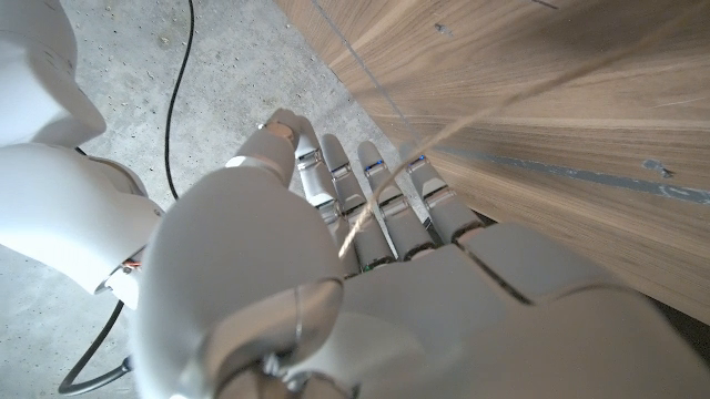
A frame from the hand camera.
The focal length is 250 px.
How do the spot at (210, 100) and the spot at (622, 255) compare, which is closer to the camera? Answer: The spot at (622, 255).
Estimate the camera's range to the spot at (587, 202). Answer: About 32.2 centimetres.
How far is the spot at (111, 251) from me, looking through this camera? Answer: About 18.3 centimetres.
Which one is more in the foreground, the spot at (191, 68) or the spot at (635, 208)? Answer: The spot at (635, 208).
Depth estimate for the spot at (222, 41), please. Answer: About 62.9 centimetres.
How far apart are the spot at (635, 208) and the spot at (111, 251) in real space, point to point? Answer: About 50.1 centimetres.
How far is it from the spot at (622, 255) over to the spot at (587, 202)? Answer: About 11.1 centimetres.
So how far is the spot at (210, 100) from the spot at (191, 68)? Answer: About 7.6 centimetres.
